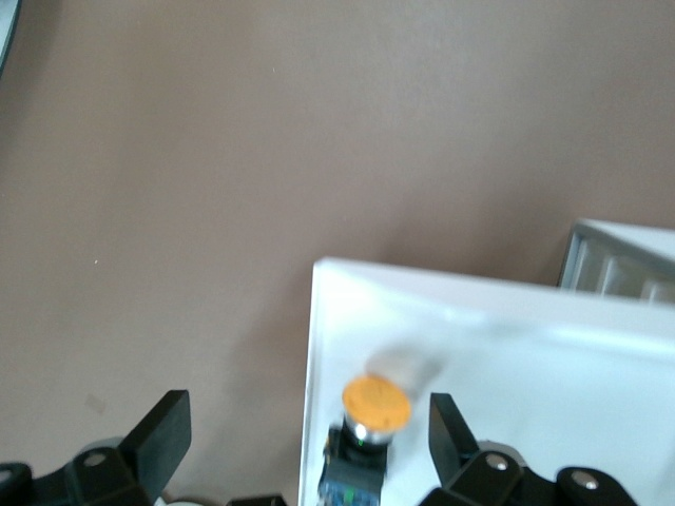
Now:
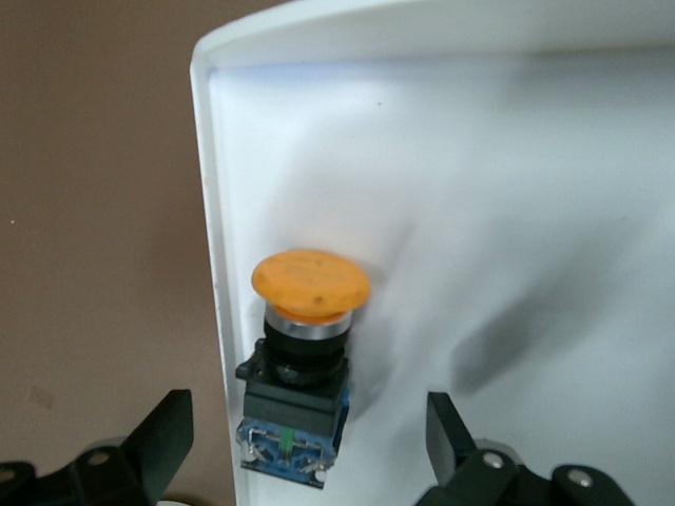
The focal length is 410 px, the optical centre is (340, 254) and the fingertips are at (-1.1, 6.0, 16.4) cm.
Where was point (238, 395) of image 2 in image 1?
[316, 457]
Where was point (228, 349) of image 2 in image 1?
[308, 416]
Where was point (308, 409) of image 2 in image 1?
[365, 478]
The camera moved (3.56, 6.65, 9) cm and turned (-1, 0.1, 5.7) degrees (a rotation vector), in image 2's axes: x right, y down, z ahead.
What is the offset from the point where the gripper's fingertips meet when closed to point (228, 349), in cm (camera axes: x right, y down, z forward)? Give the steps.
Match in image 1: (308, 416)
Lens distortion: small
With the camera's turn undone = (308, 416) rotated by (1, -0.1, -5.7) degrees = (323, 410)
Shift in x = 323 - 228 = 95 px
Pixels from centre = 323 - 340 = -17 px
Depth = (focal length * move right - pixels from centre * move ahead) / shift = (410 * 3.56 - (-17) * 9) / 95 = (1459.6 - (-153)) / 95 = 1612.6 / 95 = 17.0 cm
Right of the camera = (x - centre x) * depth / focal length = (228 - 340) * 17.0 / 410 = -4.6 cm
Down from the camera = (y - centre y) * depth / focal length = (349 - 254) * 17.0 / 410 = 3.9 cm
From the fingertips = (right, down, depth) - fingertips = (-4.6, 3.9, 17.0) - (-1.1, 6.0, 16.4) = (-3.5, -2.1, 0.6) cm
Would closing now pinch that exact spot? no
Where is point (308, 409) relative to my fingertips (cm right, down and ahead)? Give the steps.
Match in image 1: (365, 478)
Lens distortion: small
With the camera's turn undone = (365, 478) rotated by (1, -0.1, -5.7) degrees = (386, 465)
Shift in x = 386 - 308 = 78 px
Pixels from centre = 386 - 340 = 46 px
Depth = (focal length * move right - pixels from centre * move ahead) / shift = (410 * 3.56 - 46 * 9) / 78 = (1459.6 - 414) / 78 = 1045.6 / 78 = 13.4 cm
Right of the camera = (x - centre x) * depth / focal length = (308 - 340) * 13.4 / 410 = -1.0 cm
Down from the camera = (y - centre y) * depth / focal length = (409 - 254) * 13.4 / 410 = 5.1 cm
From the fingertips = (right, down, depth) - fingertips = (-1.0, 5.1, 13.4) - (-1.1, 6.0, 16.4) = (0.1, -0.9, -3.0) cm
Would closing now pinch that exact spot? maybe
